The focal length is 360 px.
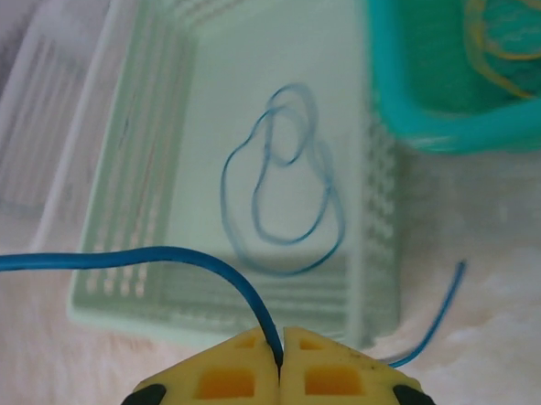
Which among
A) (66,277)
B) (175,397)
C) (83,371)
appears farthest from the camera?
(66,277)

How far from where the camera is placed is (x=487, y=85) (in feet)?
0.706

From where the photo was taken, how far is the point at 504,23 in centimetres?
22.0

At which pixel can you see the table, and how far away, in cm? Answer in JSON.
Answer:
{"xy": [499, 333], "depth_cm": 18.3}

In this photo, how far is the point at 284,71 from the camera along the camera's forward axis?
0.332m

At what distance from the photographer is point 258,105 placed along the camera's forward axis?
340 mm

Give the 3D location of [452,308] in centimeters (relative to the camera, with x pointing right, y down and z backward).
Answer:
(10.4, 6.0, -20.0)

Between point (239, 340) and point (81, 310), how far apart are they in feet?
0.824

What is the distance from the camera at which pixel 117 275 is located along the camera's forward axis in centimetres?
32.4

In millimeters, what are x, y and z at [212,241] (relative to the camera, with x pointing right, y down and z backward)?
(-52, 36, -327)

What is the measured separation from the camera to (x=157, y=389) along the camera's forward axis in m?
0.062

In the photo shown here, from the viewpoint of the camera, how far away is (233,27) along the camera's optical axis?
0.399 meters

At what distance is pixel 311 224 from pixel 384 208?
78 mm

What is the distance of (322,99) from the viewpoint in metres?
0.296

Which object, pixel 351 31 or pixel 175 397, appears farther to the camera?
pixel 351 31

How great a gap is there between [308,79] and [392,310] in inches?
7.96

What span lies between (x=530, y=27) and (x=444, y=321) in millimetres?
181

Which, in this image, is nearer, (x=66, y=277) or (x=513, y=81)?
(x=513, y=81)
